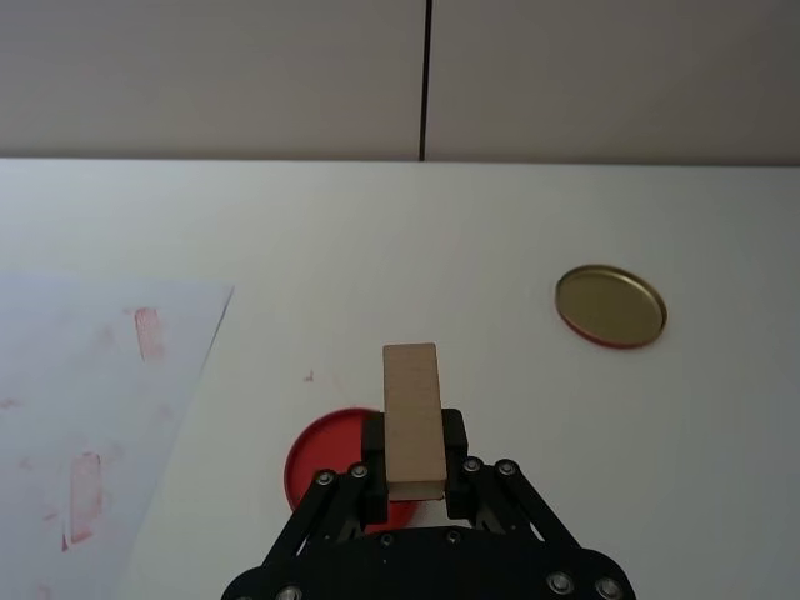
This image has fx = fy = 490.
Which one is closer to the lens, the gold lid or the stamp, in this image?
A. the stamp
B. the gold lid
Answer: A. the stamp
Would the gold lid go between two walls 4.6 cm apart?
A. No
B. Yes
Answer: A. No
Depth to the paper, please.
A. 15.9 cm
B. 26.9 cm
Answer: B. 26.9 cm
